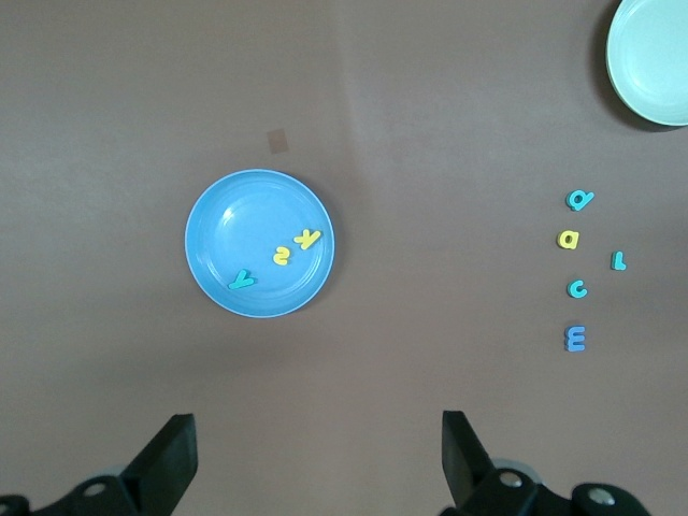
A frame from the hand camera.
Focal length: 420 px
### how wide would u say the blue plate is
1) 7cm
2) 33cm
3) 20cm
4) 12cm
3

